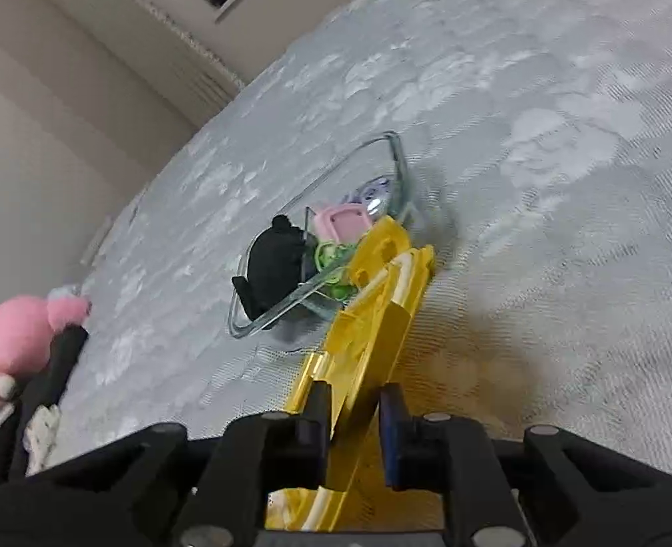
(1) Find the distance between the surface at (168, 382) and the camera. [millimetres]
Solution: Maybe 572 mm.
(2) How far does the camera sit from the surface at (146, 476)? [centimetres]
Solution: 7.2 cm or so.
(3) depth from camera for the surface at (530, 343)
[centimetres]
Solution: Roughly 25.4 cm from the viewpoint.
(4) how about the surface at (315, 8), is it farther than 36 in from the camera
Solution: yep
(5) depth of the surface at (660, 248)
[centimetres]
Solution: I'd estimate 22.4 cm.
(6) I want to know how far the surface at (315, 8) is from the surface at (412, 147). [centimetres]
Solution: roughly 189.9 cm
